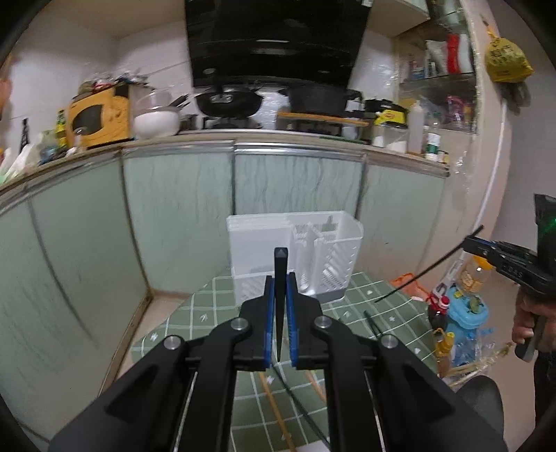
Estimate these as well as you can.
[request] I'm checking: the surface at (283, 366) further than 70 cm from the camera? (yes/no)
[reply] No.
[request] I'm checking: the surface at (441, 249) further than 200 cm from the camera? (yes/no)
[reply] No.
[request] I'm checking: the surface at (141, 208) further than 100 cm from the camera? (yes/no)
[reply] No.
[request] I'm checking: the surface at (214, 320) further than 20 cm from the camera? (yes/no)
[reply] Yes.
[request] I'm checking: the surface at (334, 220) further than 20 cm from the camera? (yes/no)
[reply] Yes.
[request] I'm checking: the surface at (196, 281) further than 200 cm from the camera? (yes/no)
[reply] No.
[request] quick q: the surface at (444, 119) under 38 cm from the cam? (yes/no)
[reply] No.
